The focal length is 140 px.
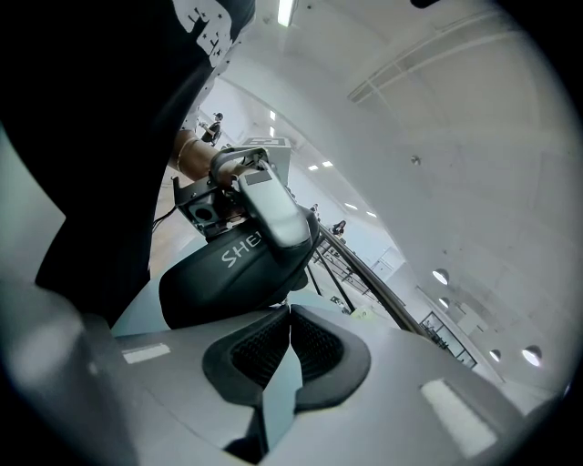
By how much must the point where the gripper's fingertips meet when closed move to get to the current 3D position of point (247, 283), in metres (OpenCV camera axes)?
(-0.020, -0.025, -0.027)

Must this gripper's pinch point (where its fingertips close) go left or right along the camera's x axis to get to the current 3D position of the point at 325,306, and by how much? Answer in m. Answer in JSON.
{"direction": "right", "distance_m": 0.182}

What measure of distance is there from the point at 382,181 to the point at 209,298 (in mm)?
3826

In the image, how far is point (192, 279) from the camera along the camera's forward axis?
0.072 metres

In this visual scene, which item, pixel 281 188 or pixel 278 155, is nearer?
pixel 281 188

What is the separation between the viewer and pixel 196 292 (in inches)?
2.69

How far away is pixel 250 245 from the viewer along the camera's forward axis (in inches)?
3.44

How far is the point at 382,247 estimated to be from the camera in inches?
211.42

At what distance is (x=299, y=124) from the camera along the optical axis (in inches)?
98.60

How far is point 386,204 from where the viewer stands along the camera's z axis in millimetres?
3199

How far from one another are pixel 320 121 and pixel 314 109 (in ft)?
0.899

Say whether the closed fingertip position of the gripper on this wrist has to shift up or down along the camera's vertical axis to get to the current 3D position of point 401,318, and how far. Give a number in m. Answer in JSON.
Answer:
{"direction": "down", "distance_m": 0.340}

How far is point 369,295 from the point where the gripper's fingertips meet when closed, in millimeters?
6071

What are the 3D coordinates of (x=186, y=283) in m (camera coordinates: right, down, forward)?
(-0.065, 0.029, 0.070)

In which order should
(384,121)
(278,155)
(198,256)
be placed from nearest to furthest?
(198,256) → (278,155) → (384,121)

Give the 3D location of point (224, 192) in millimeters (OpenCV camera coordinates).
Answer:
(-75, -50, 142)

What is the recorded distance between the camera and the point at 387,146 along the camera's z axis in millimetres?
2280

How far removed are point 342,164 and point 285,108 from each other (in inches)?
70.83

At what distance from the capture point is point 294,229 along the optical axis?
7.7 centimetres

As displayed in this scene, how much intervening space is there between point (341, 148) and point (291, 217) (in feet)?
11.275

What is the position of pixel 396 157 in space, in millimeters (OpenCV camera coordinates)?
(2332, -1750, 2358)

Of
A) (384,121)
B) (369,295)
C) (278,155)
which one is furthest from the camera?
(369,295)

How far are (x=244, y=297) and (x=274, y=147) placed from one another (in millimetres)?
151

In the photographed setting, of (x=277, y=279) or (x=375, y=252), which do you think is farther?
(x=375, y=252)

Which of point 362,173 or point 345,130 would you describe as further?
point 362,173

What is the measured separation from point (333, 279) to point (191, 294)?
111.8cm

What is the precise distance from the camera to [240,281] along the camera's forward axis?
0.077 metres
